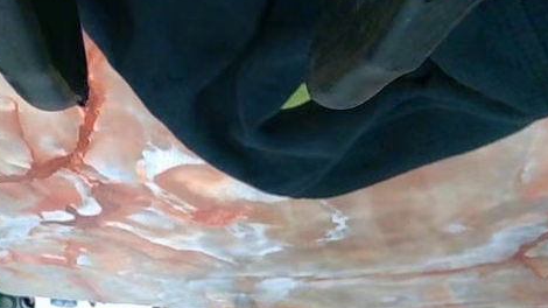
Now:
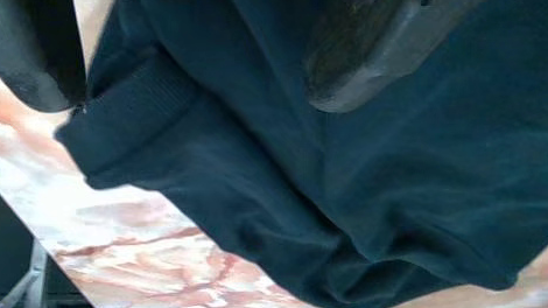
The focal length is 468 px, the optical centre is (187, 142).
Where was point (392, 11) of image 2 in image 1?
on the gripper
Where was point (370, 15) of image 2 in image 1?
on the gripper
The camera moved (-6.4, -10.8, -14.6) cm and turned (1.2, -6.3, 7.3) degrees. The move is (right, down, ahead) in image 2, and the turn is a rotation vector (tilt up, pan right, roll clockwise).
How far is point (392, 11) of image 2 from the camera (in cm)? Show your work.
In image 1: it moves with the camera, so can't triangulate
Depth ~ 6.4 cm
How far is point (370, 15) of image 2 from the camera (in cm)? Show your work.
In image 1: it moves with the camera, so can't triangulate
Depth ~ 7.0 cm
